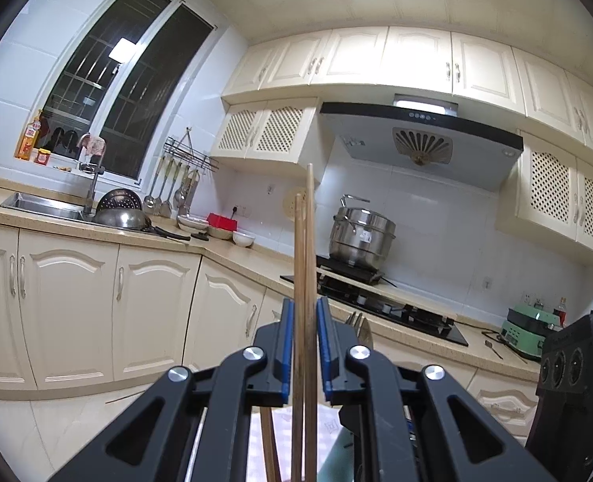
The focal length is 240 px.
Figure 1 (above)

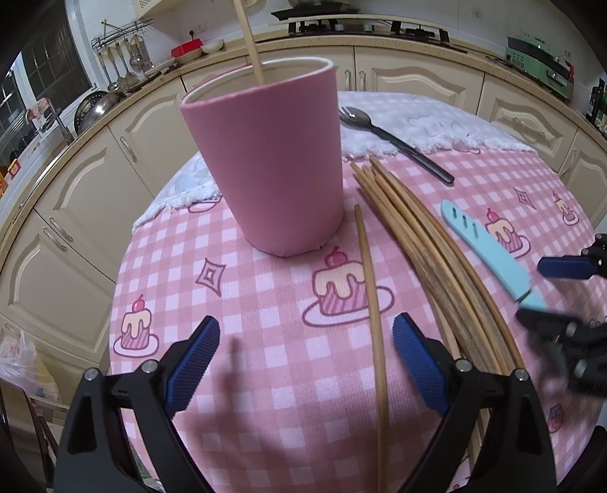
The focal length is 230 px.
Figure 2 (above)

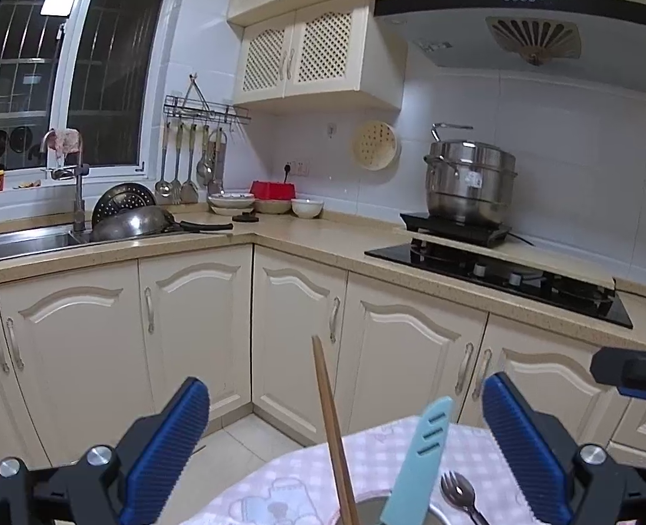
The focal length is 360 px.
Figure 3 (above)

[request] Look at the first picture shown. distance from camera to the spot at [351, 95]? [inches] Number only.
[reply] 43.7
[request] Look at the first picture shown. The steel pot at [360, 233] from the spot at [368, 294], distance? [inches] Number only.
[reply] 9.9
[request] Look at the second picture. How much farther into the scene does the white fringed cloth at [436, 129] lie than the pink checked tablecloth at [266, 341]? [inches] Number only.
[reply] 3.8
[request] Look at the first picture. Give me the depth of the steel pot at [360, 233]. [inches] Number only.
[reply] 38.3
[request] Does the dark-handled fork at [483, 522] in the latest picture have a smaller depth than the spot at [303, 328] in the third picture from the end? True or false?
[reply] false
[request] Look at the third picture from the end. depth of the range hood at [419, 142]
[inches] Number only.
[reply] 37.5
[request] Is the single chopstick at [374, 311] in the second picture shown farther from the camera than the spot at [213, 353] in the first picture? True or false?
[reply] false
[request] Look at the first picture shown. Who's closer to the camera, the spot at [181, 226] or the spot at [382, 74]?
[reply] spot at [382, 74]
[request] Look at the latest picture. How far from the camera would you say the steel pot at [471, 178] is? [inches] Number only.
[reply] 37.3
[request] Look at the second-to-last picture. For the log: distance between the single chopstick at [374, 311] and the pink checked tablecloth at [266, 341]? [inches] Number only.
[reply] 2.5
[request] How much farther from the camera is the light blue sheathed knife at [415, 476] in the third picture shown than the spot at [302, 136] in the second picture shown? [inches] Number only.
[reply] 4.4
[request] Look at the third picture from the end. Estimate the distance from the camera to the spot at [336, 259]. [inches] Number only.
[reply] 41.0
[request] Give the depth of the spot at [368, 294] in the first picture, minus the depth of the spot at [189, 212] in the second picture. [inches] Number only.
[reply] 26.7
